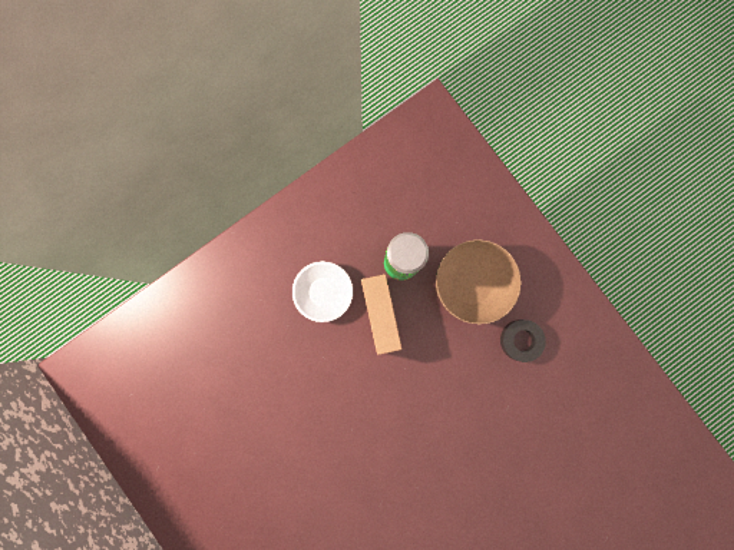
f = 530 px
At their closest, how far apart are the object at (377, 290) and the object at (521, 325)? About 15.2 cm.
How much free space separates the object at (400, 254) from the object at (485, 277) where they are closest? About 2.4 cm.
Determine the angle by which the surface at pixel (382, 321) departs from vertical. About 90 deg.
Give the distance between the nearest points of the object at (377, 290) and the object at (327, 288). About 1.5 cm.
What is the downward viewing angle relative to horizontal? About 86 deg.
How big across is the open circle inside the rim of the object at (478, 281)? About 11.7 cm.
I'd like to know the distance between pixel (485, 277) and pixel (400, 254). About 18.9 cm.
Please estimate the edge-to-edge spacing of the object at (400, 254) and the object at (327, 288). About 5.5 cm.
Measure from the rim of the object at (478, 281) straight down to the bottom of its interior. About 5.0 cm.
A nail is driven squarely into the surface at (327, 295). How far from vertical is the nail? About 1 deg.
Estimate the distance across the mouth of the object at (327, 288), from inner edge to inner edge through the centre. About 8.2 cm.
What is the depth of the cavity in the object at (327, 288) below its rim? About 2.1 cm.
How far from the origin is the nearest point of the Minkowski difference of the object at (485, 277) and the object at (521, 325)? About 2.7 cm.
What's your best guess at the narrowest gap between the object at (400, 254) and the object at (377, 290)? About 0.7 cm.
